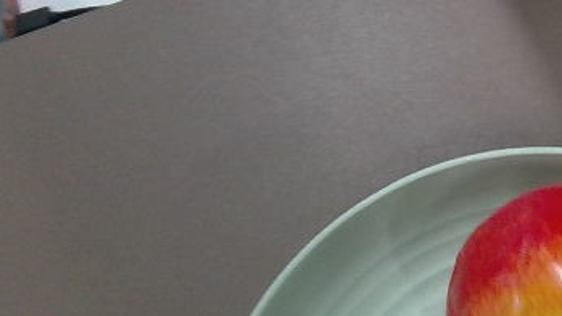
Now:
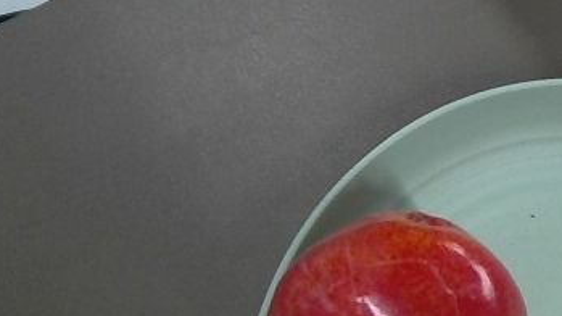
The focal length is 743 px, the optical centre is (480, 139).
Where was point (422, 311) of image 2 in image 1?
moved
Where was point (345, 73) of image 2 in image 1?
[373, 111]
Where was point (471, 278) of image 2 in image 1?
moved
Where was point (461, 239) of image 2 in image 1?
moved
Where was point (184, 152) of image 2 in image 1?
[207, 166]
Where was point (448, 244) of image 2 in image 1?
moved
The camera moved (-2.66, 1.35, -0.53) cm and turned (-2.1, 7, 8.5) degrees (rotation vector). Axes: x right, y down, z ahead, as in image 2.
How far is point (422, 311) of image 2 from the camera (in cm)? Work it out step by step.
Same point in image 1: it moved, so can't triangulate
Depth ≈ 20.0 cm
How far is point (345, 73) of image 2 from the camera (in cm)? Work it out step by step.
Same point in image 1: (373, 111)
Lens distortion: small
Corrected for the turn = (373, 111) rotated by (2.1, -7, -8.5) degrees = (273, 106)
Shift in x = 273 - 345 = -72 px
Pixels from centre = 273 - 480 = -207 px
Depth = (focal length · move right - pixels from centre · move ahead) / shift = (743 · (-2.66) - (-207) · (-0.53)) / (-72) = (-1976.38 - 109.71) / (-72) = -2086.09 / (-72) = 29.0 cm
